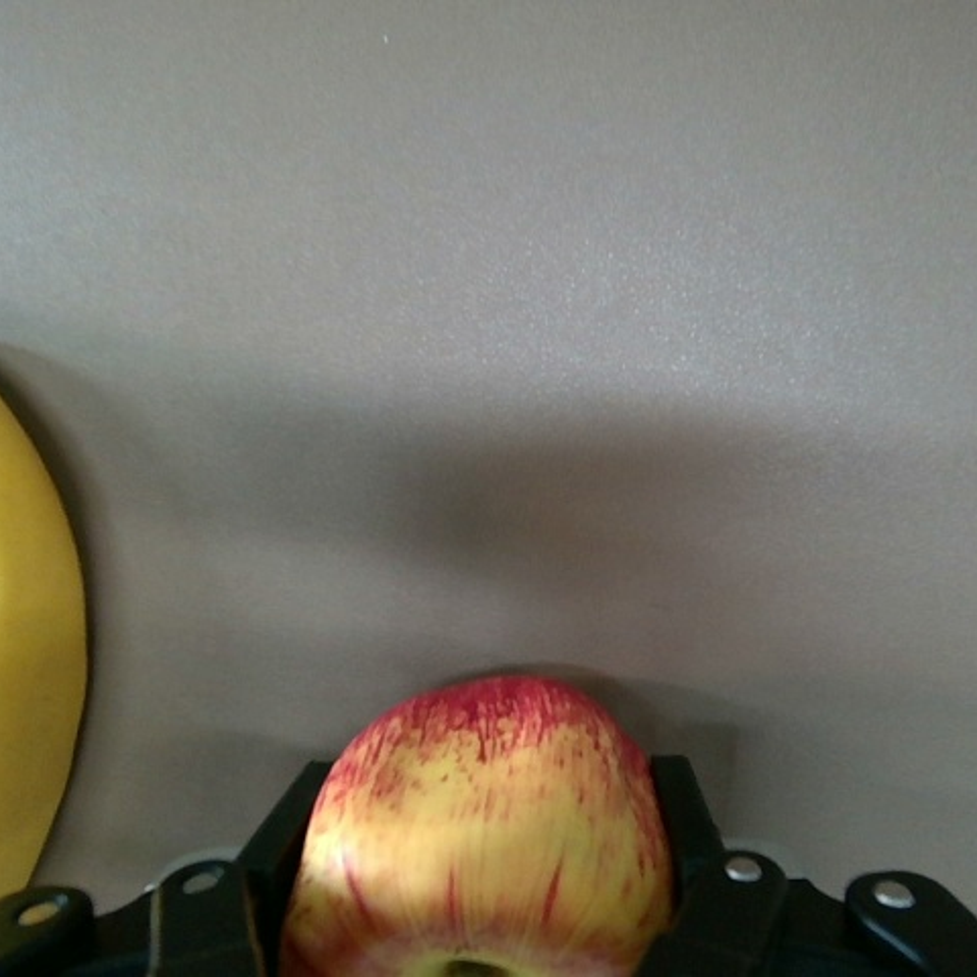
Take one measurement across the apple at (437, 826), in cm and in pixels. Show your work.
True size ≈ 5.7 cm
Endpoints: (308, 826), (662, 826)
Size in pixels = 662 − 308 = 354 px
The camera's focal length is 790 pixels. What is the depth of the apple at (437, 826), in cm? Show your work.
Distance from the camera = focal length × true size / size in pixels = 790 × 5.7 / 354 = 12.7 cm
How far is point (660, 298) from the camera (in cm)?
15.8
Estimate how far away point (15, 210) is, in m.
0.17
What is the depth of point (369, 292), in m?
0.16
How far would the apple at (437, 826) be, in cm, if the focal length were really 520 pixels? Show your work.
Distance from the camera = focal length × true size / size in pixels = 520 × 5.7 / 354 = 8.4 cm
